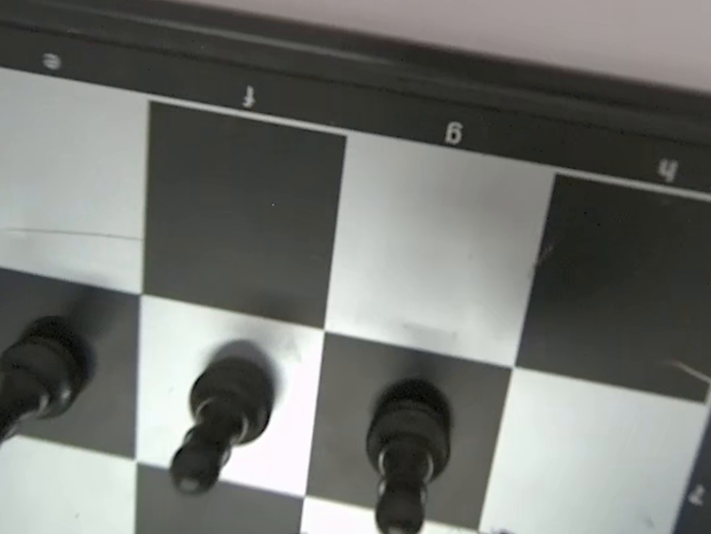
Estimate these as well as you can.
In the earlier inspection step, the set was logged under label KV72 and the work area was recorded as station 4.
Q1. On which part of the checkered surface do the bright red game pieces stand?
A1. The pieces are black, not red.

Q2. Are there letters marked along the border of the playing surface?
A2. Yes, there are.

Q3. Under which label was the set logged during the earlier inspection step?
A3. KV72

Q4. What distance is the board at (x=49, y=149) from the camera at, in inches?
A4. Looks like 4.8 in.

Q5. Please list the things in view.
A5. A chessboard and three dark chess pieces.

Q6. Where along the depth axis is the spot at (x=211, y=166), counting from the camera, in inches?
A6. Depth: 4.6 in.

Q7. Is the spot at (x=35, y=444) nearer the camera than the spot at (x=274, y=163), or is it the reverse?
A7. The spot at (x=274, y=163) is in front.

